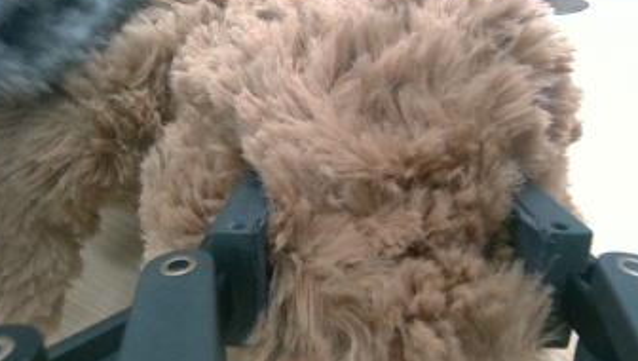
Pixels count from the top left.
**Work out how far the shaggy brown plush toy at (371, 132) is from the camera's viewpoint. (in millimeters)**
I'd say 79 millimeters.

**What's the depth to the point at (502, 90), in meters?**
Around 0.077 meters.

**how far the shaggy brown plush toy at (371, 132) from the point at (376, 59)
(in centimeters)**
Approximately 1.6 centimeters.

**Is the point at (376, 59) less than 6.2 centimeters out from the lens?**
No.

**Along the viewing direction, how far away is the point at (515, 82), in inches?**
3.0 inches from the camera.

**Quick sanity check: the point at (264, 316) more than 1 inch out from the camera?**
Yes.

